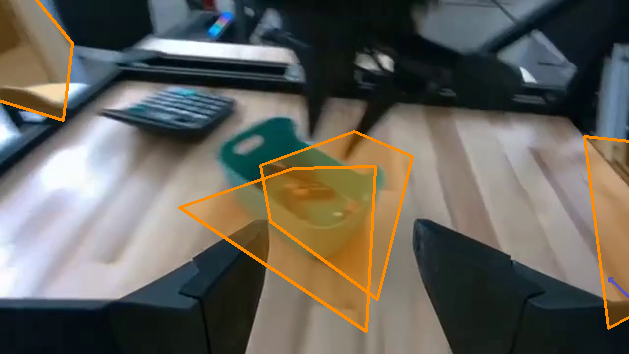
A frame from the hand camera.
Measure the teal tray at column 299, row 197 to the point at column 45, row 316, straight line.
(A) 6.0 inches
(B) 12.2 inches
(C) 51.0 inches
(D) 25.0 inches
(B) 12.2 inches
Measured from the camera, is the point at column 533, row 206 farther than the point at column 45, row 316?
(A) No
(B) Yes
(B) Yes
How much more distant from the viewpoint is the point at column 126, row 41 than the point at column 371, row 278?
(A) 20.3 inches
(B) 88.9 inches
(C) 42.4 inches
(B) 88.9 inches
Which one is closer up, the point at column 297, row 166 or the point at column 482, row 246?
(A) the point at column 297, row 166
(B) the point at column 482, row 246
(B) the point at column 482, row 246
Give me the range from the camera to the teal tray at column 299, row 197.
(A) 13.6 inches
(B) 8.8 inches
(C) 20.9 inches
(A) 13.6 inches
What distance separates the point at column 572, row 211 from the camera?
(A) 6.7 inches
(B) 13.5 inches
(B) 13.5 inches
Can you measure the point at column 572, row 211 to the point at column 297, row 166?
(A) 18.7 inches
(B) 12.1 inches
(B) 12.1 inches
